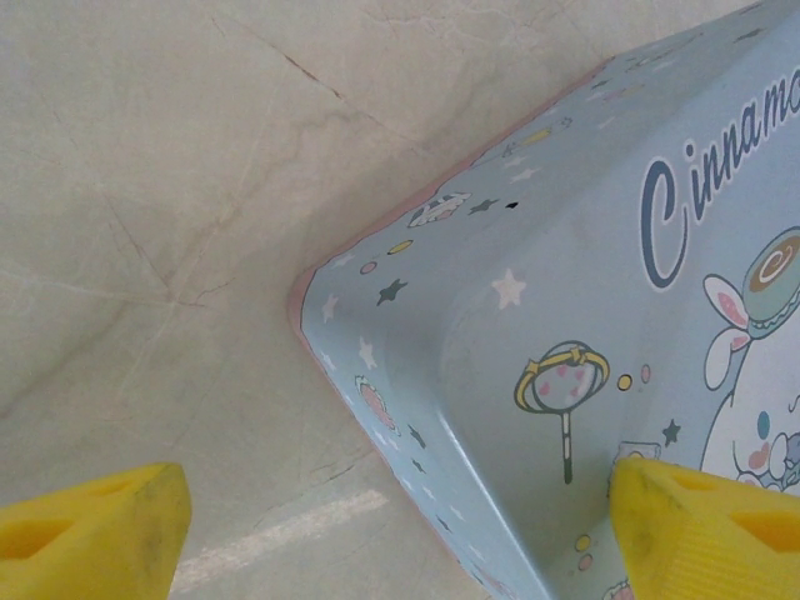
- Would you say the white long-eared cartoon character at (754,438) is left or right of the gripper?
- Right.
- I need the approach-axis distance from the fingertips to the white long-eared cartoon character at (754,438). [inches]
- 0.9 inches.
